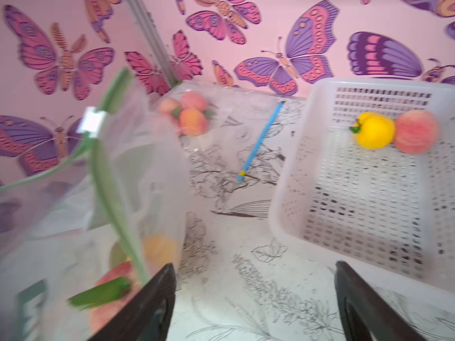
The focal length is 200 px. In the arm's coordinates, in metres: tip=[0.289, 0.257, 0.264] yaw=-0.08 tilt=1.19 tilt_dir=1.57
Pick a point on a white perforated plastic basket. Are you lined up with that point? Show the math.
White perforated plastic basket: at (415, 217)
Spot straight below the gripper: (290, 322)
Error right in the picture ≈ 0.224 m
Error up in the picture ≈ 0.129 m
Picture right, in the arm's axes = (cos(yaw), sin(yaw)) = (cos(-0.08), sin(-0.08)) = (0.997, -0.080)
Picture up, in the arm's axes = (-sin(yaw), cos(yaw)) = (0.080, 0.997)
Move = error right * picture right + error up * picture up = 0.224 * (0.997, -0.080) + 0.129 * (0.080, 0.997) = (0.234, 0.111) m
Goal = tip + move = (0.289, 0.257) + (0.234, 0.111) = (0.523, 0.368) m
Distance to move = sqrt(0.234^2 + 0.111^2) = 0.259 m
Lined up (within 0.02 m)? 0.259 >= 0.02, so no
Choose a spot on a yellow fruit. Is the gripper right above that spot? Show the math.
Yellow fruit: at (373, 128)
Spot straight below the gripper: (290, 322)
Error right in the picture ≈ 0.190 m
Error up in the picture ≈ 0.267 m
Picture right, in the arm's axes = (cos(yaw), sin(yaw)) = (cos(-0.08), sin(-0.08)) = (0.997, -0.080)
Picture up, in the arm's axes = (-sin(yaw), cos(yaw)) = (0.080, 0.997)
Move = error right * picture right + error up * picture up = 0.190 * (0.997, -0.080) + 0.267 * (0.080, 0.997) = (0.211, 0.251) m
Goal = tip + move = (0.289, 0.257) + (0.211, 0.251) = (0.500, 0.508) m
Distance to move = sqrt(0.211^2 + 0.251^2) = 0.328 m
Lined up (within 0.02 m)? 0.328 >= 0.02, so no
